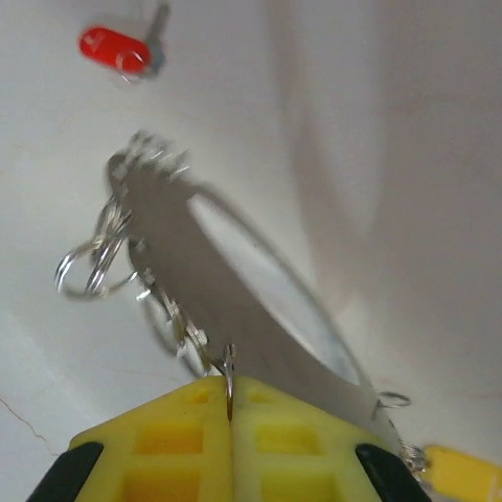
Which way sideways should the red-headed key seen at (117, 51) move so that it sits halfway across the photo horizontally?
right
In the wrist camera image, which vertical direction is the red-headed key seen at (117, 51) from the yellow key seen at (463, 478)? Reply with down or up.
up
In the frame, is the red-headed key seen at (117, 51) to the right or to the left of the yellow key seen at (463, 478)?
left
